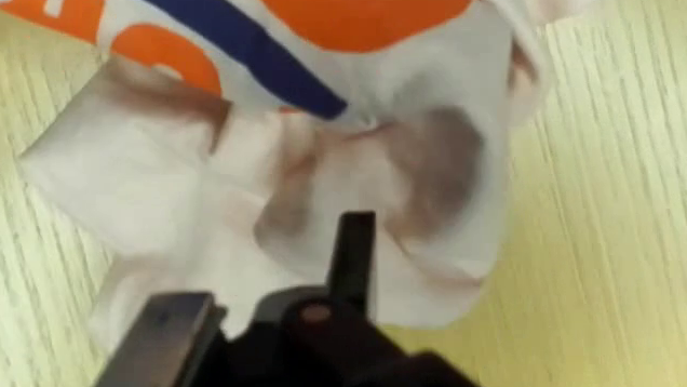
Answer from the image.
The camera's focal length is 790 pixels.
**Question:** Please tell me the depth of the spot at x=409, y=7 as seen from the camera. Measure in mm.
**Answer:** Somewhere near 210 mm.

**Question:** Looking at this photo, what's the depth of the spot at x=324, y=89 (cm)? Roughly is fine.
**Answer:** The depth is 22 cm.

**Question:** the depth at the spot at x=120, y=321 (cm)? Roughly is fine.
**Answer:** About 26 cm from the camera.

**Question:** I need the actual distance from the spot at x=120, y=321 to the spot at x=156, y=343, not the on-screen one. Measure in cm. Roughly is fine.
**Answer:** roughly 16 cm

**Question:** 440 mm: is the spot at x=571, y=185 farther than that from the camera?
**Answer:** no

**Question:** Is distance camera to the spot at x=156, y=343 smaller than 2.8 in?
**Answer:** no

